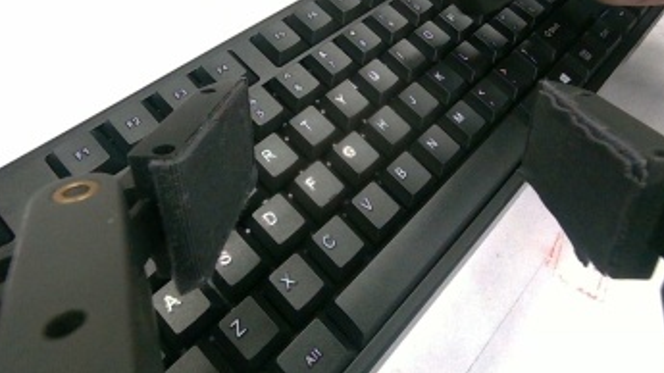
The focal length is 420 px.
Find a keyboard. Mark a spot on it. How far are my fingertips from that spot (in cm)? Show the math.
Where the fingertips would meet: at (380, 128), depth ≈ 10.8 cm
Keyboard: at (391, 79), depth ≈ 17.5 cm
Ahead = object depth - fingertip depth = 17.5 - 10.8 = 6.7 cm
Right of the fingertips ≈ 0.8 cm
Down from the fingertips ≈ -2.3 cm
Total distance = √(ahead² + right² + down²) = √(6.7² + 0.8² + (-2.3)²) = 7.1 cm
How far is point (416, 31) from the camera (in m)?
0.191
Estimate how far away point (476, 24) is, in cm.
20.5
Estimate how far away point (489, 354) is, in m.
0.149
